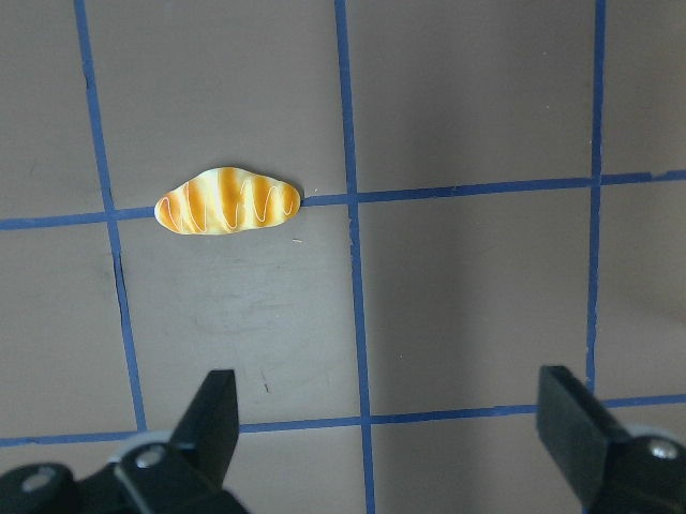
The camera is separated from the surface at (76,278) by 50.7 centimeters.
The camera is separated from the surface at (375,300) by 51.4 centimeters.
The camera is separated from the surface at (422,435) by 54.3 centimeters.
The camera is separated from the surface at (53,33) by 46.3 centimeters.
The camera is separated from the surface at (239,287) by 51.0 centimeters.
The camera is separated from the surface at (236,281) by 50.9 centimeters.
